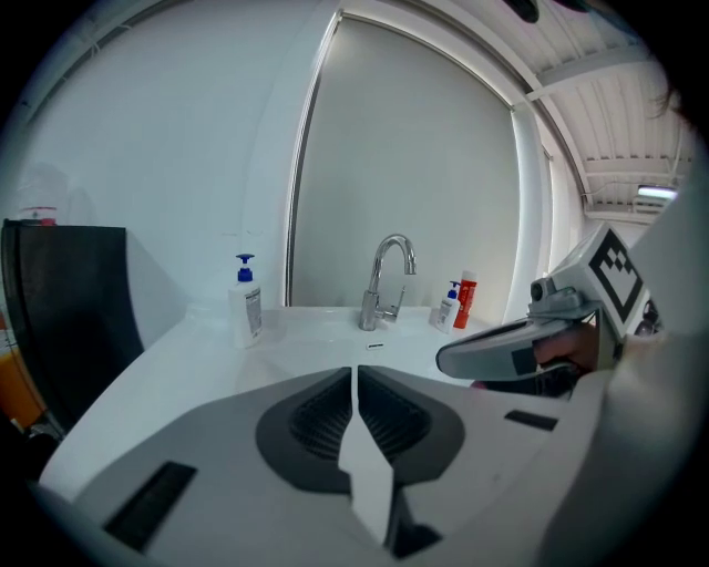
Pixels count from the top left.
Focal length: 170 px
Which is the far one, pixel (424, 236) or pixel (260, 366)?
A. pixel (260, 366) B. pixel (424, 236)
B
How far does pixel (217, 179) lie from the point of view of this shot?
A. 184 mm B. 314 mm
B
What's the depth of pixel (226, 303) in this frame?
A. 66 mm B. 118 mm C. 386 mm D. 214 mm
C
